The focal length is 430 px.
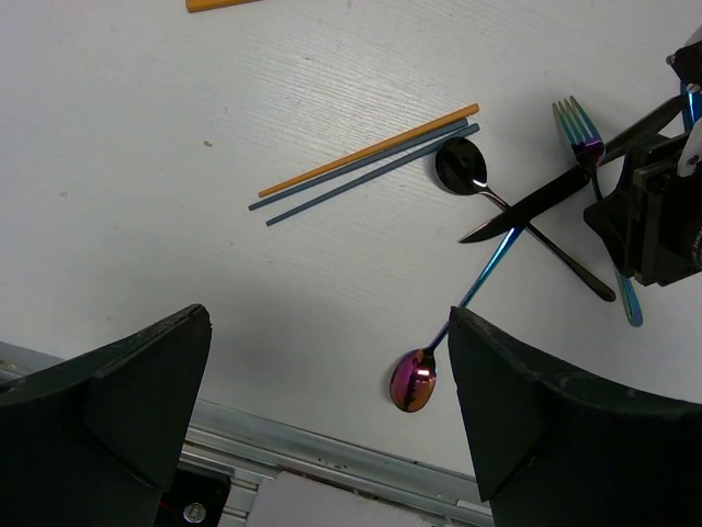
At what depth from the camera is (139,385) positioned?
10.0 cm

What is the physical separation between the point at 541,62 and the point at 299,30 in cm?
19.4

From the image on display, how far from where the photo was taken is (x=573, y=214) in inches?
14.34

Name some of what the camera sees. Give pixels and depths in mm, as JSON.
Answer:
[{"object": "iridescent spoon", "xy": [411, 379], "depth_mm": 354}]

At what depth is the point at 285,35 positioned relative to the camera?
328 mm

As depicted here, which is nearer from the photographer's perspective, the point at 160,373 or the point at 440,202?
the point at 160,373

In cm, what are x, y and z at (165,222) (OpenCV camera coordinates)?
(-14.3, -3.6, 34.6)

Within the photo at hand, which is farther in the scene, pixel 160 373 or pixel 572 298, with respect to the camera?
pixel 572 298

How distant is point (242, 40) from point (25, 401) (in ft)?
1.07

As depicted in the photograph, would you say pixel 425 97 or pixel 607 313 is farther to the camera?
pixel 607 313

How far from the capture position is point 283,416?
1.244 ft

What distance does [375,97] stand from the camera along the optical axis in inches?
13.38

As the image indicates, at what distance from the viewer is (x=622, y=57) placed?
0.35m

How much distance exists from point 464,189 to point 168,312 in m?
0.26

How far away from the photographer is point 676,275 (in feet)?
0.92

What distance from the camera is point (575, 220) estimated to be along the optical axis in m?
0.36

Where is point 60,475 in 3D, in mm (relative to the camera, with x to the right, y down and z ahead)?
(-48, 36, 73)

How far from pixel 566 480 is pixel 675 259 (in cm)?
26.9
